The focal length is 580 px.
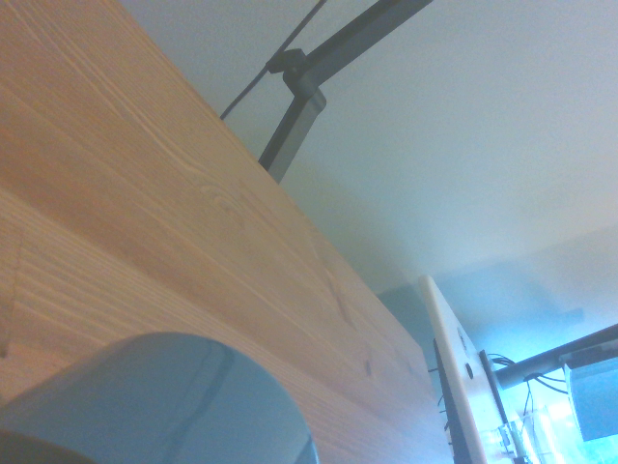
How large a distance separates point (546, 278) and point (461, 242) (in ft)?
0.84

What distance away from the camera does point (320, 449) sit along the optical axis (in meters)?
0.36

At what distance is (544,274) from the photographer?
1177 millimetres

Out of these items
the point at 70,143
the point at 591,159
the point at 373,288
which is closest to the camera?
the point at 70,143

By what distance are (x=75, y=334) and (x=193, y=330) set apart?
0.257ft

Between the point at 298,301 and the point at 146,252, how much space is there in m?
0.18

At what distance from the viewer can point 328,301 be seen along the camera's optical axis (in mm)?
493

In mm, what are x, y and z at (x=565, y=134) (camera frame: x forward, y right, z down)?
(895, 394, -158)

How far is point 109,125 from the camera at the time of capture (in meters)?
0.28

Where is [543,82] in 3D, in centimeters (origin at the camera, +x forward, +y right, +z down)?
(81.4, 32.8, -21.6)

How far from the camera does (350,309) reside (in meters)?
0.55

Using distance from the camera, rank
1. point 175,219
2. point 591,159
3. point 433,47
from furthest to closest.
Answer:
point 591,159 → point 433,47 → point 175,219

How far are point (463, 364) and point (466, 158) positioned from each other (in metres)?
0.37

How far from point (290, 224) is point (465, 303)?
33.11 inches

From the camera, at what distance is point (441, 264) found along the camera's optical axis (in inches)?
43.60

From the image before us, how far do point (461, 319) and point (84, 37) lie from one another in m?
1.11

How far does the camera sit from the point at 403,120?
0.83 metres

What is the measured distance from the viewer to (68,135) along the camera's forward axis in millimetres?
244

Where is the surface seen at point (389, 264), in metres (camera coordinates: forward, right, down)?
(1.085, 0.156, 0.047)

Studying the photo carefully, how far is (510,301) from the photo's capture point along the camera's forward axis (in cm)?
124.0

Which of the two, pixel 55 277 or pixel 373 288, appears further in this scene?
pixel 373 288

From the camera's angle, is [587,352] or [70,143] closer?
[70,143]
